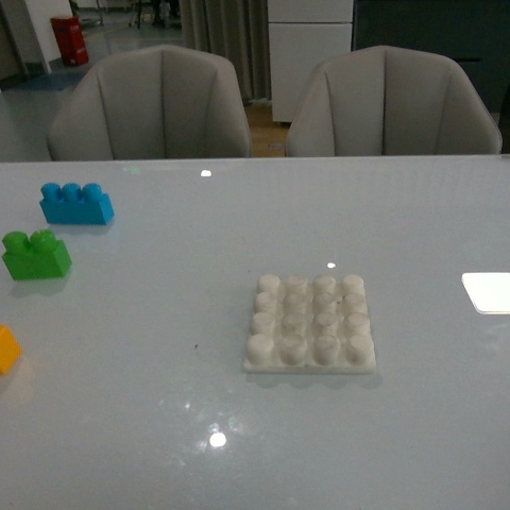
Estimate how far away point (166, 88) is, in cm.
100.8
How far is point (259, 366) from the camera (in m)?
0.399
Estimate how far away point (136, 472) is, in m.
0.336
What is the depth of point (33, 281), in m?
0.523
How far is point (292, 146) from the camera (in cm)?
91.6
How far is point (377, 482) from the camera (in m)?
0.326
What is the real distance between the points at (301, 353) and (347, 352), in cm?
4.5
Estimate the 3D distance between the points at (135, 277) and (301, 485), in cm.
38.9
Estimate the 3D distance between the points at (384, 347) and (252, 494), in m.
0.186
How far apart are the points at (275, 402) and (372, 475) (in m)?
0.103
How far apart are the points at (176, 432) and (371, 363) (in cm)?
18.6
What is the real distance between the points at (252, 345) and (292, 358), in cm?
4.3
